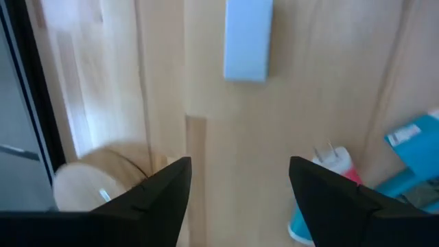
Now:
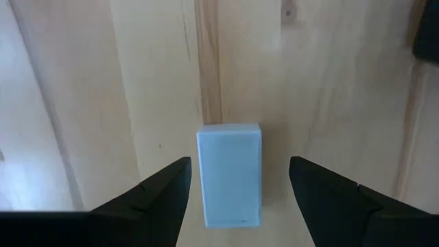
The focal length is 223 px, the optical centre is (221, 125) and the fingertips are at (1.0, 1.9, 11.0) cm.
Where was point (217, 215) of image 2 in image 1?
[233, 69]
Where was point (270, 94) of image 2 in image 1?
out of view
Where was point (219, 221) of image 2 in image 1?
[234, 74]
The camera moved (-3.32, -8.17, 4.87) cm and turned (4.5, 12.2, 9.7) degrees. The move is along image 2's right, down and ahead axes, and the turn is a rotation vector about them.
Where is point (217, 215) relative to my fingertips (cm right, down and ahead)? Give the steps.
Match in image 1: (233, 69)
Lens distortion: small
Without the rotation = (233, 69) rotated by (-4.5, -12.2, -9.7) degrees = (177, 89)
Shift in y = 89 − 215 = -126 px
Pixels from centre = 89 − 125 = -36 px
Depth = (focal length × move down − pixels from centre × move ahead) / shift = (223 × (-8.17) − (-36) × 4.87) / (-126) = (-1821.91 − (-175.32)) / (-126) = -1646.59 / (-126) = 13.1 cm
Right of the camera = (x − centre x) × depth / focal length = (217 − 221) × 13.1 / 223 = -0.2 cm
Down from the camera = (y − centre y) × depth / focal length = (215 − 125) × 13.1 / 223 = 5.3 cm
From the fingertips = (right, down, depth) − fingertips = (-0.2, 5.3, 13.1) − (1.0, 1.9, 11.0) = (-1.2, 3.4, 2.1) cm
Is that point where the fingertips would close? no
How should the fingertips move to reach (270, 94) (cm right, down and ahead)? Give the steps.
Match in image 1: out of view, so can't triangulate
Depth by eye ≈ 12.5 cm
Right of the camera = (x − centre x) × depth / focal length = (270 − 221) × 12.5 / 223 = 2.7 cm
Down from the camera = (y − centre y) × depth / focal length = (94 − 125) × 12.5 / 223 = -1.7 cm
From the fingertips = (right, down, depth) − fingertips = (2.7, -1.7, 12.5) − (1.0, 1.9, 11.0) = (1.7, -3.6, 1.5) cm
Is that point where the fingertips would close? no
